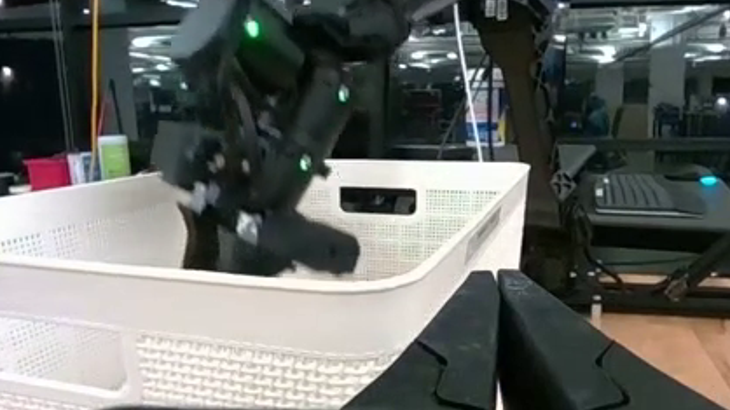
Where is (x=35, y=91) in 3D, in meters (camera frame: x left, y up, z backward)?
(1.982, 0.690, -3.643)

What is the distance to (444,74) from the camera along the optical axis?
326.6 cm

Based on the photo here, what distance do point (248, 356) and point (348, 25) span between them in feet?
0.959

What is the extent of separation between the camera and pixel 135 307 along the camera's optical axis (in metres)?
0.196

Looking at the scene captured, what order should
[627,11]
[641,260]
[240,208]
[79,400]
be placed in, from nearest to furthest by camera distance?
1. [79,400]
2. [240,208]
3. [641,260]
4. [627,11]

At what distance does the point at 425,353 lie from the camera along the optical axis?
0.232 ft

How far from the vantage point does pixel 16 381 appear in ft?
0.757

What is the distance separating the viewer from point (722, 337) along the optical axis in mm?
612

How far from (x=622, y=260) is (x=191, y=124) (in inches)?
28.90

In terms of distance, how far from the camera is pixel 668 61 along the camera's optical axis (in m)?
3.123

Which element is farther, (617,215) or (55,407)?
(617,215)

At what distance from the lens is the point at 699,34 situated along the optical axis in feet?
10.073

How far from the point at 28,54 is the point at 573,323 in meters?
4.190

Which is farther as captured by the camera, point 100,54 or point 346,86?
point 100,54

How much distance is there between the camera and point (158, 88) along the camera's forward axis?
144.45 inches

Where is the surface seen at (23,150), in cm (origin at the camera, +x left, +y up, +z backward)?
(208.0, 33.3, -369.5)

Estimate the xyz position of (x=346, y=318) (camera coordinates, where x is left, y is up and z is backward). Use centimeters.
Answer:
(0.5, -3.4, -17.3)

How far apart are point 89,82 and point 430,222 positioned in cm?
359.3

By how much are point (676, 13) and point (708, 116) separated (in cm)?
63.3

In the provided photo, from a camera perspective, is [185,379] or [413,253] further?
[413,253]

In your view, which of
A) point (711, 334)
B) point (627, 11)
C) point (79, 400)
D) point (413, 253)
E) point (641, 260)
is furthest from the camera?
point (627, 11)

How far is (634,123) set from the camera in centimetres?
316.8

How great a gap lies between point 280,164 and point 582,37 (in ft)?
10.878
